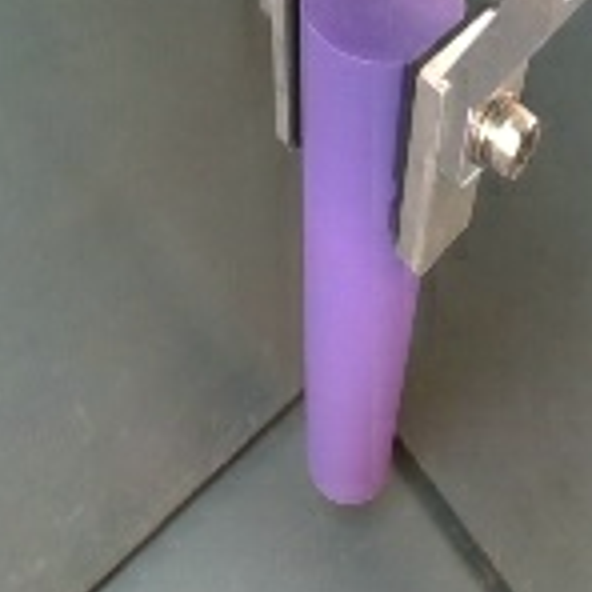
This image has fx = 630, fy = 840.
Weighing pixel (x=14, y=162) against pixel (x=338, y=226) for camera distance, the nearer is pixel (x=338, y=226).
The depth of pixel (x=242, y=26) is 0.265 m.
The distance between the lens and pixel (x=94, y=70) is 0.242 m.
